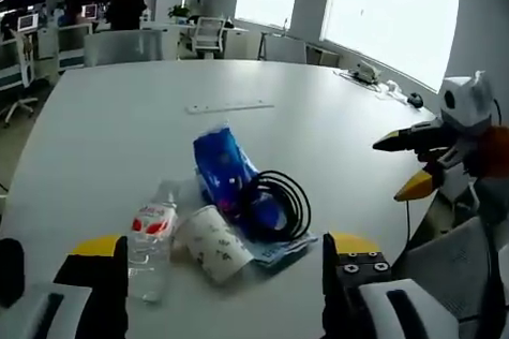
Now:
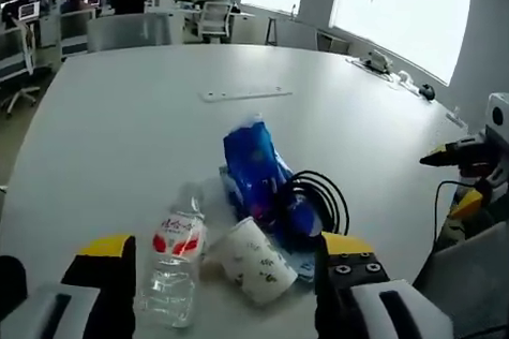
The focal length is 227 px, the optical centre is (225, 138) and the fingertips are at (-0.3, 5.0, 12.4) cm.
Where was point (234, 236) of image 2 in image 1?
[195, 220]
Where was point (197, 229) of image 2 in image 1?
[168, 215]
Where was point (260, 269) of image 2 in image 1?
[217, 248]
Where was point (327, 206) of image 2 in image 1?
[291, 203]
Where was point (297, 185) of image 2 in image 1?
[262, 183]
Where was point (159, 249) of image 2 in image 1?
[135, 228]
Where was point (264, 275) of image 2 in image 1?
[220, 253]
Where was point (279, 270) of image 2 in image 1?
[234, 251]
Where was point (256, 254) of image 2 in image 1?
[214, 235]
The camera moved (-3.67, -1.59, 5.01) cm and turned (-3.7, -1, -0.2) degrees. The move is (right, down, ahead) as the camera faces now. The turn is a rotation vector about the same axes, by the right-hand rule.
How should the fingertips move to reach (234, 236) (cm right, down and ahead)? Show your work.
Same point in image 1: (195, 220)
Lens distortion: small
Corrected for the turn = (195, 220) rotated by (3.7, 1, 0.2) degrees = (199, 204)
Disparity in x = 199 − 234 = -35 px
Pixels from centre = 199 − 225 = -26 px
Depth = (focal length × move right − pixels from centre × move ahead) / disparity = (227 × (-3.67) − (-26) × 5.01) / (-35) = (-833.09 − (-130.26)) / (-35) = -702.83 / (-35) = 20.1 cm
Right of the camera ≈ 0.8 cm
Down from the camera ≈ 9.3 cm
From the fingertips = (right, down, depth) − fingertips = (0.8, 9.3, 20.1) − (-0.3, 5.0, 12.4) = (1.1, 4.3, 7.7) cm
Between the fingers? no
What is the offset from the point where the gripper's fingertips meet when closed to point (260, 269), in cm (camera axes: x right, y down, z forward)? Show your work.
Same point in image 1: (217, 248)
Lens distortion: too large to triangulate
Depth ≈ 18.1 cm
Right of the camera ≈ 3.2 cm
Down from the camera ≈ 12.0 cm
From the fingertips = (right, down, depth) − fingertips = (3.2, 12.0, 18.1) − (-0.3, 5.0, 12.4) = (3.5, 7.0, 5.7) cm
Between the fingers? no
